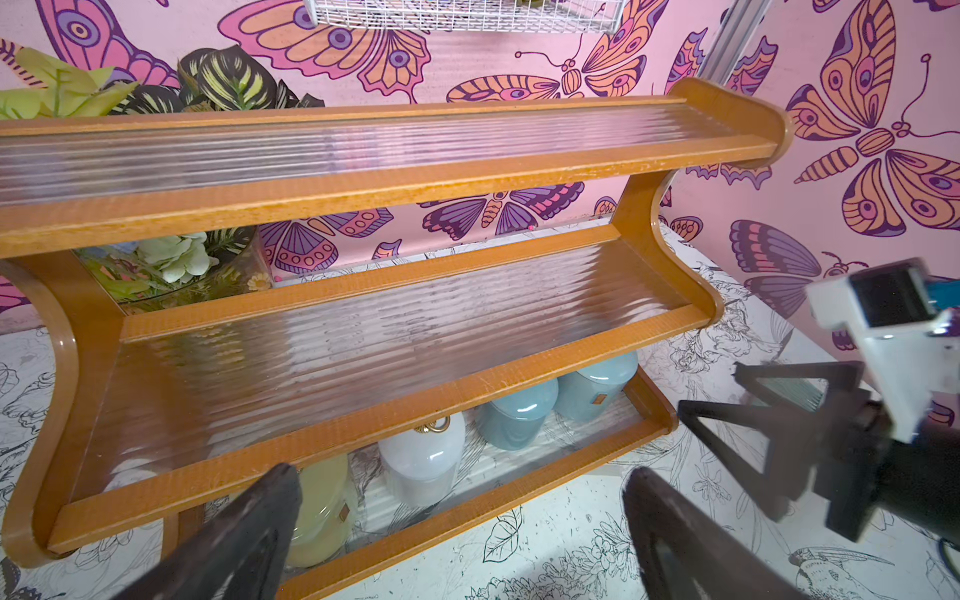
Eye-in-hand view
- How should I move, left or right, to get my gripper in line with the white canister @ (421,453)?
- left
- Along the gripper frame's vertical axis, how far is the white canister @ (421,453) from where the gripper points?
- 139 millimetres down
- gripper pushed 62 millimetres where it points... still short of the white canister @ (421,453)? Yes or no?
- yes
